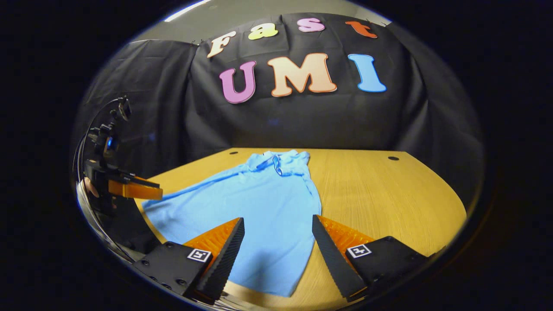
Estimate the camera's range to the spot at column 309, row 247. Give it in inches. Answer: 6.4 in
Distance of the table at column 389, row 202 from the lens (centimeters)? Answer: 21.4 cm
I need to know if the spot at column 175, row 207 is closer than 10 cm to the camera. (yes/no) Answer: no
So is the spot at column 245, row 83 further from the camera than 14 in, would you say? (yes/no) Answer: yes
